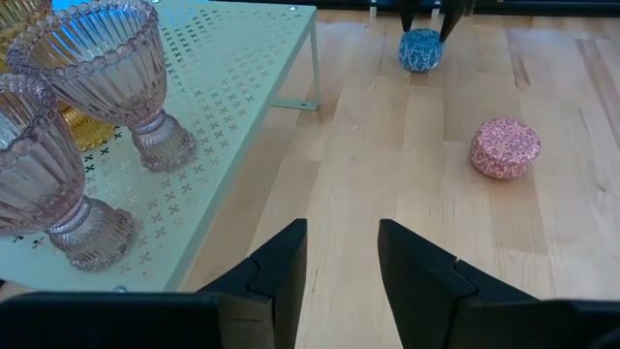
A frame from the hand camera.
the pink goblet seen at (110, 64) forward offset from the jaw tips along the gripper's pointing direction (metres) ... 0.055
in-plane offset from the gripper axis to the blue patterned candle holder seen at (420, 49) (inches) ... right 5.5 / up 2.9
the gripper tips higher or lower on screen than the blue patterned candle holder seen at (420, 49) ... lower
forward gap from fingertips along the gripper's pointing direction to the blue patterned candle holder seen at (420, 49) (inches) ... 14.9
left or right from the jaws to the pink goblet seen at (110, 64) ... left
